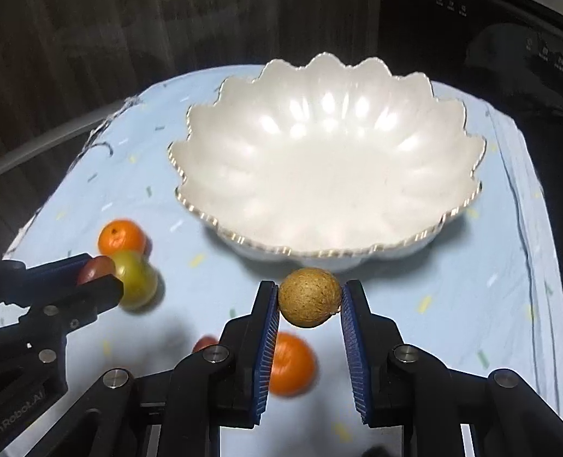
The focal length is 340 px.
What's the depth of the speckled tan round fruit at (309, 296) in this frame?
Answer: 0.11 meters
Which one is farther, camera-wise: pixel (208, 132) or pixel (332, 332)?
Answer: Pixel (208, 132)
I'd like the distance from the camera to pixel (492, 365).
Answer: 0.20 meters
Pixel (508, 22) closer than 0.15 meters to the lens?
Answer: Nope
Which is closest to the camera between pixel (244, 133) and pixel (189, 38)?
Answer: Pixel (244, 133)
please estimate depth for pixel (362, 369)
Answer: 0.08 meters
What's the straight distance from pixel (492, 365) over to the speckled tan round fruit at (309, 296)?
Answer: 0.19 meters
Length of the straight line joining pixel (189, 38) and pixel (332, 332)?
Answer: 0.57 meters
